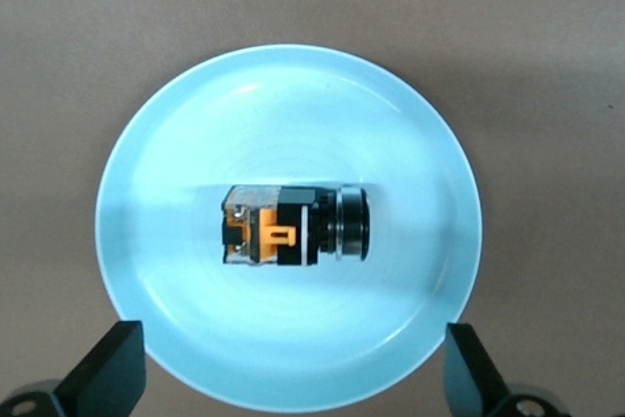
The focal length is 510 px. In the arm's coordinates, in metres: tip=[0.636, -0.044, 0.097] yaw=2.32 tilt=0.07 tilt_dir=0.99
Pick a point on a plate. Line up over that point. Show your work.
Plate: at (166, 167)
Where the gripper would land: (303, 247)
Offset right in the picture ≈ -0.066 m
Offset up in the picture ≈ 0.045 m
Picture right, in the arm's axes = (cos(yaw), sin(yaw)) = (cos(2.32), sin(2.32)) = (-0.681, 0.732)
Picture up, in the arm's axes = (-sin(yaw), cos(yaw)) = (-0.732, -0.681)
Move = offset right × picture right + offset up × picture up = -0.066 × (-0.681, 0.732) + 0.045 × (-0.732, -0.681) = (0.012, -0.079) m
Target = tip + move = (0.636, -0.044) + (0.012, -0.079) = (0.648, -0.123) m
Length of the move = √(0.012² + (-0.079)²) = 0.080 m
Lined up already (within 0.02 m)? 0.080 ≥ 0.02, so no
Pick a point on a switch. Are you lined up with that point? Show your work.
Switch: at (295, 228)
Where the gripper would land: (303, 247)
Offset right in the picture ≈ -0.002 m
Offset up in the picture ≈ 0.023 m
Picture right, in the arm's axes = (cos(yaw), sin(yaw)) = (cos(2.32), sin(2.32)) = (-0.681, 0.732)
Picture up, in the arm's axes = (-sin(yaw), cos(yaw)) = (-0.732, -0.681)
Move = offset right × picture right + offset up × picture up = -0.002 × (-0.681, 0.732) + 0.023 × (-0.732, -0.681) = (-0.015, -0.017) m
Target = tip + move = (0.636, -0.044) + (-0.015, -0.017) = (0.621, -0.061) m
Length of the move = √((-0.015)² + (-0.017)²) = 0.023 m
Lined up (within 0.02 m)? 0.023 ≥ 0.02, so no
